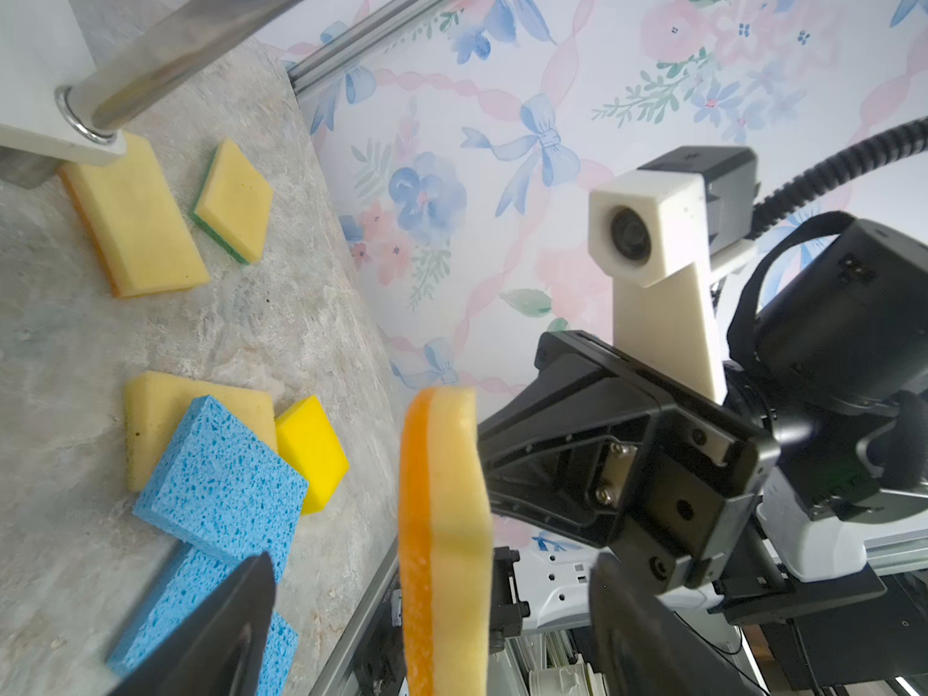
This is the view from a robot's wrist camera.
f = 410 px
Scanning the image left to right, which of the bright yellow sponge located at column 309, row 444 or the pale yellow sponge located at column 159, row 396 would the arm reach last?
the bright yellow sponge
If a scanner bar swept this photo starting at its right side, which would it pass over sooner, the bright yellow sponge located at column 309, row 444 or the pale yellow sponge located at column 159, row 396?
the bright yellow sponge
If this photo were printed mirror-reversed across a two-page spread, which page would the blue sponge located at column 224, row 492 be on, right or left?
right
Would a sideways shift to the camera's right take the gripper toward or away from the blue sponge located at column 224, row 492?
away from
